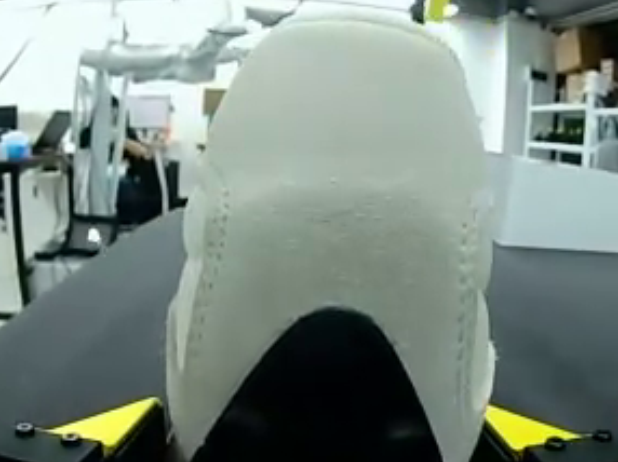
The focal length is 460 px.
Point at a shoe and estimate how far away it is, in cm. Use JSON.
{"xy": [325, 208], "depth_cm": 7.3}
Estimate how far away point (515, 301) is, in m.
0.304
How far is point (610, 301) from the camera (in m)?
0.309
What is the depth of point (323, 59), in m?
0.072
